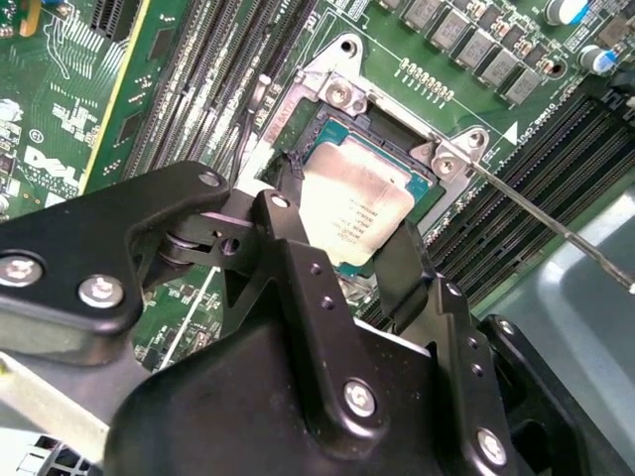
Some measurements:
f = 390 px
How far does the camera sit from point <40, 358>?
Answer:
61 mm.
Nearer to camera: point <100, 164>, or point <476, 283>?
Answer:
Point <100, 164>.
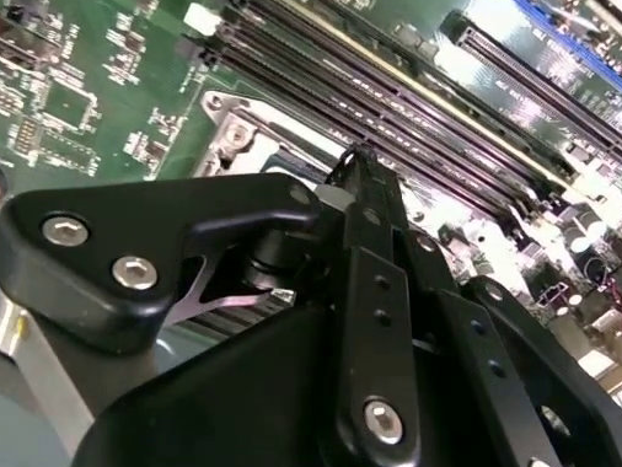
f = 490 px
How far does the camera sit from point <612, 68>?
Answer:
163 mm.
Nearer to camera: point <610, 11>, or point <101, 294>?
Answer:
Point <101, 294>.
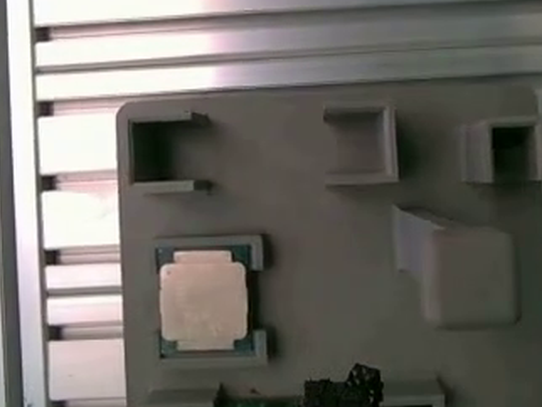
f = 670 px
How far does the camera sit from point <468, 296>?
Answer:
203 mm.
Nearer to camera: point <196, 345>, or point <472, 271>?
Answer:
Point <472, 271>.
